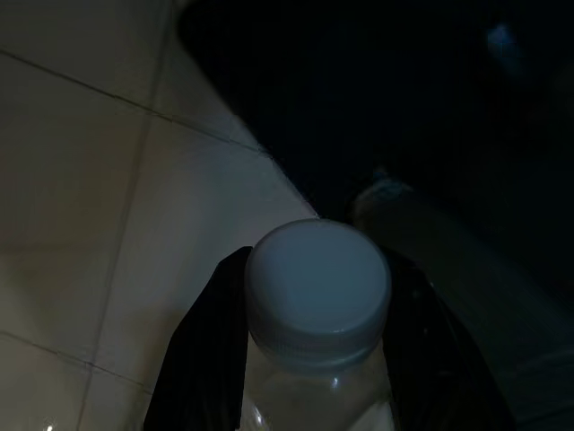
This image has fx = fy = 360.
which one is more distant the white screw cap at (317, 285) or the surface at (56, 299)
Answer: the surface at (56, 299)
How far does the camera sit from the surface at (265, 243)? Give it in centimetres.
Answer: about 9.2 cm
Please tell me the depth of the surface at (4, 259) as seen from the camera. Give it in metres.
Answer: about 0.842 m
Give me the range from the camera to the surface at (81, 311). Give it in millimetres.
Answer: about 856 mm
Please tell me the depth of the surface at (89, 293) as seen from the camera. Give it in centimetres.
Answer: about 84.6 cm
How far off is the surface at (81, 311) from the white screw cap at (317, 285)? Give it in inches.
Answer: about 37.3 in
